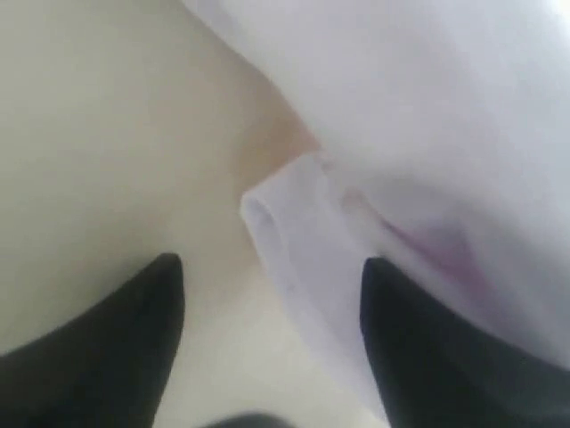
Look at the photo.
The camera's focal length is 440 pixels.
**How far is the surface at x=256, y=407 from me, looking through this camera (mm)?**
about 167 mm

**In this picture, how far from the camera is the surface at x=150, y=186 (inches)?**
about 4.7 in

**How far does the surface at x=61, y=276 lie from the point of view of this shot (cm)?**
about 11.0 cm

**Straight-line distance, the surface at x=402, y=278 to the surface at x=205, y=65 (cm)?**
about 7.8 cm

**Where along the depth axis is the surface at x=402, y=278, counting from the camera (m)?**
about 0.097 m

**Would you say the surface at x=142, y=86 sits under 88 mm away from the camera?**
no

